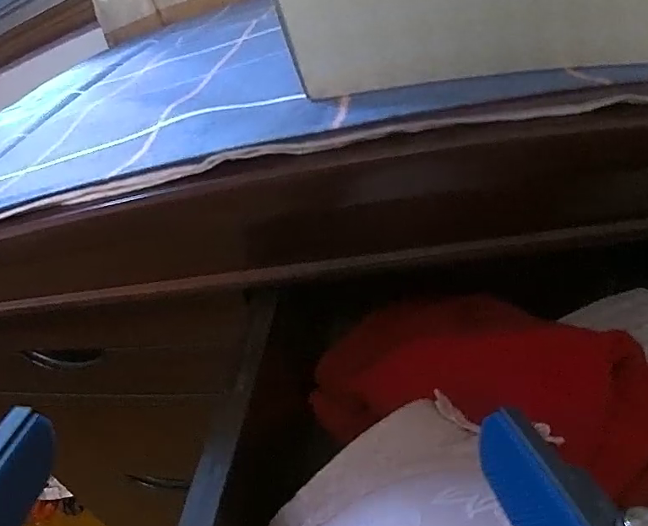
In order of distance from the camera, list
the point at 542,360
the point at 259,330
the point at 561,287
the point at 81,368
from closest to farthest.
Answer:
the point at 542,360 < the point at 259,330 < the point at 561,287 < the point at 81,368

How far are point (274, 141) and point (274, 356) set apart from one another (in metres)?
0.086

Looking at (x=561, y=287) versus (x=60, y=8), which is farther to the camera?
(x=60, y=8)

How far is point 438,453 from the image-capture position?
0.150 meters

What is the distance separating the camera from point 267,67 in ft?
0.870

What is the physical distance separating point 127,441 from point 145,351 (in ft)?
0.400

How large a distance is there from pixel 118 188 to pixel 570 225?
16.6 cm

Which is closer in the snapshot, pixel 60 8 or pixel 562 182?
pixel 562 182

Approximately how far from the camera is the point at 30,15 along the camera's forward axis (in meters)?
0.720

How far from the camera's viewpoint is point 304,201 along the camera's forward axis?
0.170m

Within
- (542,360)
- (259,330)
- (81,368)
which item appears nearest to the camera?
(542,360)

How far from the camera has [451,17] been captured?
0.159 metres

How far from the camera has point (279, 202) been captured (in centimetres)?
17.1

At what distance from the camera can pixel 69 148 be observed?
246 millimetres

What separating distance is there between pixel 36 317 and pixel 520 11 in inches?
12.05

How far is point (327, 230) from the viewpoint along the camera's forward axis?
0.593 ft

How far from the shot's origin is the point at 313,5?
16.6 centimetres

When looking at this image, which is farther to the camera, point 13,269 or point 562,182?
point 13,269

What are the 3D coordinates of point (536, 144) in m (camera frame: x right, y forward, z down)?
(0.066, 0.146, -0.036)

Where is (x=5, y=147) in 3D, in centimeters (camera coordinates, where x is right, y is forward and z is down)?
(-22.7, 31.5, -8.5)

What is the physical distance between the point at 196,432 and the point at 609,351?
0.903ft

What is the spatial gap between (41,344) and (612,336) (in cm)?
32.2

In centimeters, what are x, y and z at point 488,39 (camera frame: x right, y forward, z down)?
(5.9, 16.3, -7.7)
